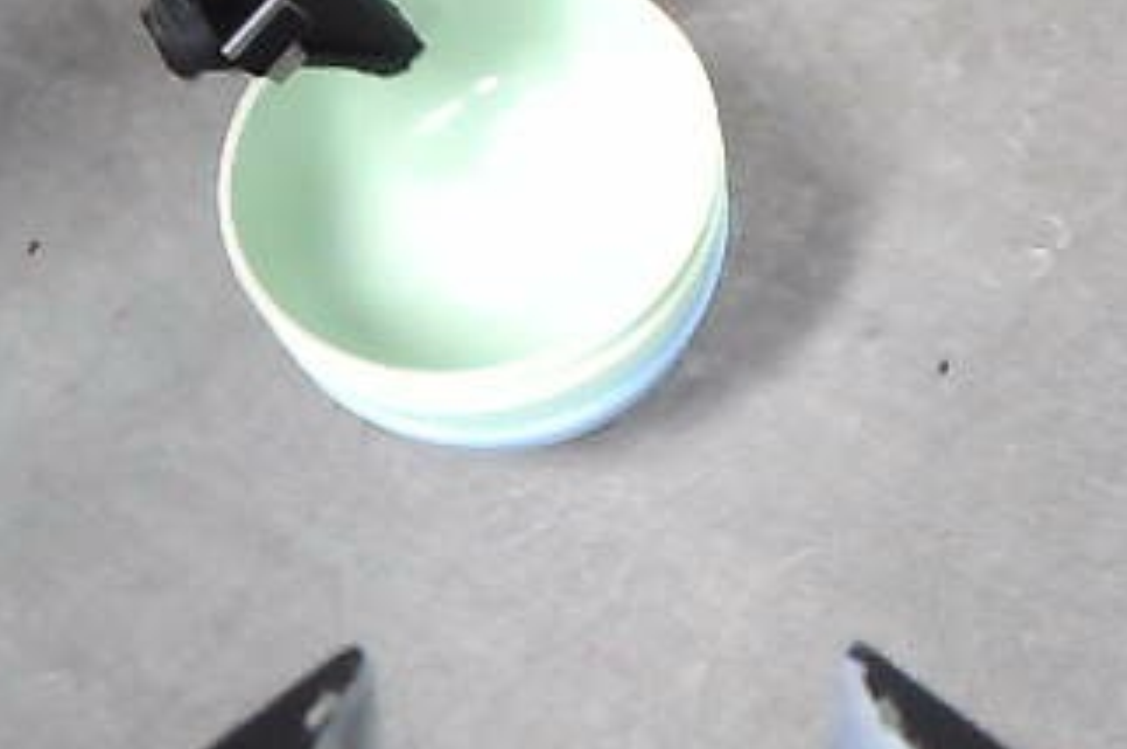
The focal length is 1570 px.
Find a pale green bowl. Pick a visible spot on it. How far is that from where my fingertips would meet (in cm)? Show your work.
Where the fingertips would meet: at (607, 687), depth ≈ 13.4 cm
Pale green bowl: at (460, 232), depth ≈ 47.8 cm
Forward = object depth - fingertip depth = 47.8 - 13.4 = 34.4 cm
Right of the fingertips ≈ -4.5 cm
Down from the fingertips ≈ -7.2 cm
Total distance = √(forward² + right² + down²) = √(34.4² + (-4.5)² + (-7.2)²) = 35.4 cm
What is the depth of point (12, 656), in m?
0.470
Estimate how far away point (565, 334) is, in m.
0.464
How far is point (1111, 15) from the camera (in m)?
0.509
